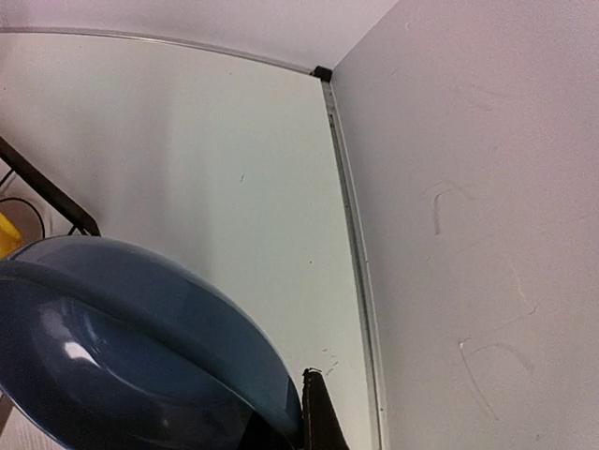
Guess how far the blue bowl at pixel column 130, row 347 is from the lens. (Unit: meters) 0.102 meters
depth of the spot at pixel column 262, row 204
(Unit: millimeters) 359 millimeters
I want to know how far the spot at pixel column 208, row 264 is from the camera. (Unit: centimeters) 30.9 centimeters
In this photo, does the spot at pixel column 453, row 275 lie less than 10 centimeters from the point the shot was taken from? no
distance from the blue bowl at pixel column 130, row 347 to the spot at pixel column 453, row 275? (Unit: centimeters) 30.8 centimeters
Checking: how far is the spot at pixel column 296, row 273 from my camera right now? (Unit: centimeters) 35.2 centimeters
